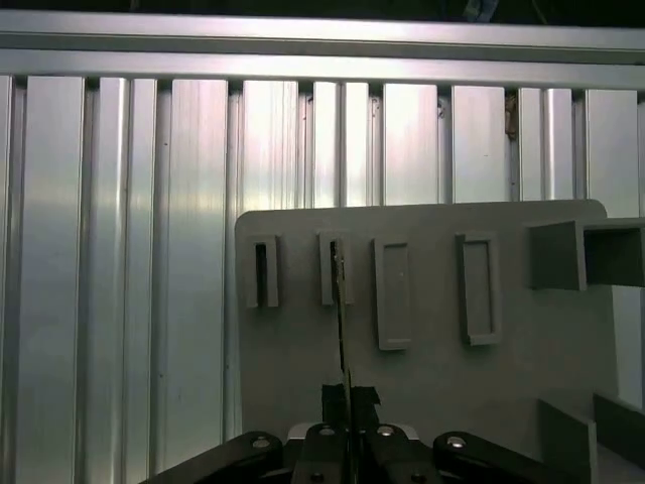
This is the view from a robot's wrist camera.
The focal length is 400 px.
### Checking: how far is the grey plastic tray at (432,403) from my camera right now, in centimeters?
Around 21.3 centimeters.

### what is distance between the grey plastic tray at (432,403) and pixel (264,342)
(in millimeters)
96 millimeters

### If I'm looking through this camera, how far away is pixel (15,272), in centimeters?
Depth: 21.7 centimeters.

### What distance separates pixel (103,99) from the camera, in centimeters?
22.2 centimeters or so.

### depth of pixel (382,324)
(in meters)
Roughly 0.204 meters.

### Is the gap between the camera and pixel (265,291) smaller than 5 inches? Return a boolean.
false

